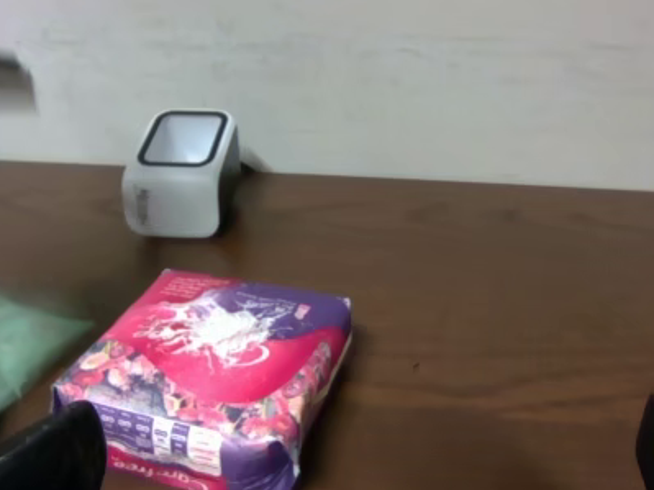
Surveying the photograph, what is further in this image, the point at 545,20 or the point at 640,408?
the point at 545,20

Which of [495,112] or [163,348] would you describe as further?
[495,112]

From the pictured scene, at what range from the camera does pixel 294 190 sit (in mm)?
583

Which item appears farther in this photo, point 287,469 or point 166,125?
point 166,125

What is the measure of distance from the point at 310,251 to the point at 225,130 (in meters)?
0.143

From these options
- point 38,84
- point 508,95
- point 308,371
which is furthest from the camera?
point 38,84

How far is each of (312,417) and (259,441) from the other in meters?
0.035

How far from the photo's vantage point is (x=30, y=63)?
23.87 inches

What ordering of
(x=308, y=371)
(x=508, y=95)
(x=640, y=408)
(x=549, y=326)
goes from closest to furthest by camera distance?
(x=308, y=371)
(x=640, y=408)
(x=549, y=326)
(x=508, y=95)

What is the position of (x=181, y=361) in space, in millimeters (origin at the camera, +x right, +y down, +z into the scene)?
(-73, 59, 272)

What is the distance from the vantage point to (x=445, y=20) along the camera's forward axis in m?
0.506

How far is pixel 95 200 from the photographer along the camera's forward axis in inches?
22.79

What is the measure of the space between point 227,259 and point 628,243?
0.359 meters

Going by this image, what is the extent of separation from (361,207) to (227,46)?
21.6 cm

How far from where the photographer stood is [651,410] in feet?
0.285

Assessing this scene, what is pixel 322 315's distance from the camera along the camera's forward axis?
30.5 centimetres

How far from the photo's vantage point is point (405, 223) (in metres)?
0.510

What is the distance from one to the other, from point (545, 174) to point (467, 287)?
0.731ft

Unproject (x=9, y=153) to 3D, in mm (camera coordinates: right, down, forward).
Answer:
(-384, -111, 670)

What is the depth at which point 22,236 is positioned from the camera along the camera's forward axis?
51.7 cm

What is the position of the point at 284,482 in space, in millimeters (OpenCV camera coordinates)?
(-20, 112, 250)

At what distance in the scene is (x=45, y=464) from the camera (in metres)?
0.079

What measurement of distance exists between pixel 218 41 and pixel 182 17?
0.137 ft
